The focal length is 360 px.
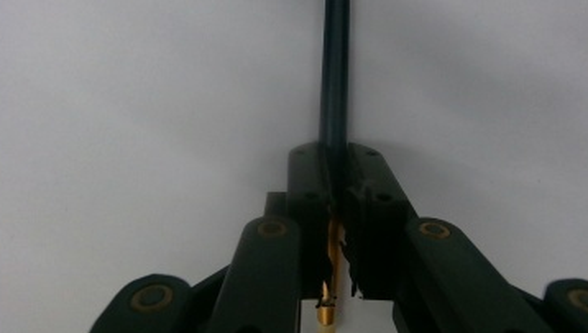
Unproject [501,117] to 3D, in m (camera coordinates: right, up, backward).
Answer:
(0.063, 0.015, -0.107)

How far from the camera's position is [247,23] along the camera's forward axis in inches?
4.03

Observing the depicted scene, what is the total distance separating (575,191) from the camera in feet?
0.364

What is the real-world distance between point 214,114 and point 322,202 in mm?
52

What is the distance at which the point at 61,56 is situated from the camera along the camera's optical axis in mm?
103

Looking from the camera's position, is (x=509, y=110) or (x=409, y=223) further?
(x=509, y=110)

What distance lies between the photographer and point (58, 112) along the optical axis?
0.106 m

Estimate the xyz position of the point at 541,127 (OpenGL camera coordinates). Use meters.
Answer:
(0.076, 0.012, -0.108)

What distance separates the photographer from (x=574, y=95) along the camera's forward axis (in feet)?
0.348

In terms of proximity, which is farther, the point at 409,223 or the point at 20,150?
the point at 20,150

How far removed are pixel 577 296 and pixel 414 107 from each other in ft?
0.210

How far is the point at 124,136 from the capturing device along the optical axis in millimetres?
107

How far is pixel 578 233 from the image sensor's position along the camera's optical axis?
113 mm

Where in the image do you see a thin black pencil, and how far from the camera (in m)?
[334, 59], 0.099 m

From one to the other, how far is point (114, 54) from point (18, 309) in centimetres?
8.7

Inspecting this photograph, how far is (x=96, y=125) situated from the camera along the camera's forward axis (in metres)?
0.107

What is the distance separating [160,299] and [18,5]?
10.0 cm
